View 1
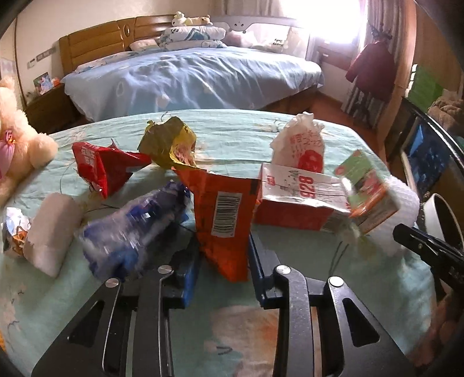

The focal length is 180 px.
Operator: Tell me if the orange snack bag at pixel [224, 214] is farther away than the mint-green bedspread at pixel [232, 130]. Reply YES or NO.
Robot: NO
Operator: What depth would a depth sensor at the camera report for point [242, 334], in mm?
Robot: 92mm
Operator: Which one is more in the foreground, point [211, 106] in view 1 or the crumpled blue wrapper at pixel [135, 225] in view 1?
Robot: the crumpled blue wrapper at pixel [135, 225] in view 1
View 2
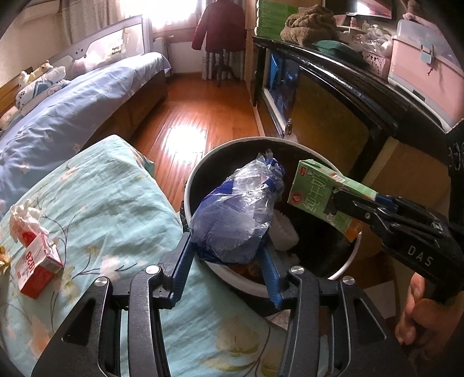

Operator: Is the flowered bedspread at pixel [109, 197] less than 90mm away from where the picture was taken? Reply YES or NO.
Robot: NO
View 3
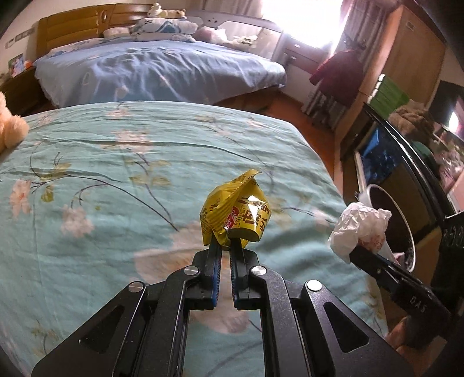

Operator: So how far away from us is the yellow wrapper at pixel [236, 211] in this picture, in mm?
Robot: 102mm
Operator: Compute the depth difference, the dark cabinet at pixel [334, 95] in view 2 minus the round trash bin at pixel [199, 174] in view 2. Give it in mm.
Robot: 78mm
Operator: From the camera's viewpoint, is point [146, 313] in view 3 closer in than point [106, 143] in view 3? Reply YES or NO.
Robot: YES
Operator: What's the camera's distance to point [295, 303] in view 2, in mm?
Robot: 62mm
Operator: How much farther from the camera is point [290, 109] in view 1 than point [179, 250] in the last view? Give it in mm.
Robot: 966mm
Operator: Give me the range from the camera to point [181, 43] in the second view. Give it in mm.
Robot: 1738mm
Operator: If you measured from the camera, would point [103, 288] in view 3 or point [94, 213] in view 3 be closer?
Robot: point [103, 288] in view 3
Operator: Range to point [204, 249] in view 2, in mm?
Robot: 100mm
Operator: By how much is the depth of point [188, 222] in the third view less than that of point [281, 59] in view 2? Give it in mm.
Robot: 485mm
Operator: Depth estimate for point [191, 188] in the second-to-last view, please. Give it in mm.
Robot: 177mm
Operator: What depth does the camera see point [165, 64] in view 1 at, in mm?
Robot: 379mm
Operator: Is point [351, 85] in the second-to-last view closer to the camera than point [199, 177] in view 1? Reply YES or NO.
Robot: NO
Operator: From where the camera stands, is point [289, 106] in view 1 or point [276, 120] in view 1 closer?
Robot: point [276, 120] in view 1
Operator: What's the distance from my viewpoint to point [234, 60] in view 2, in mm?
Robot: 1847mm
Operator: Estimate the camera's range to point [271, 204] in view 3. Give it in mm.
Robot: 217mm
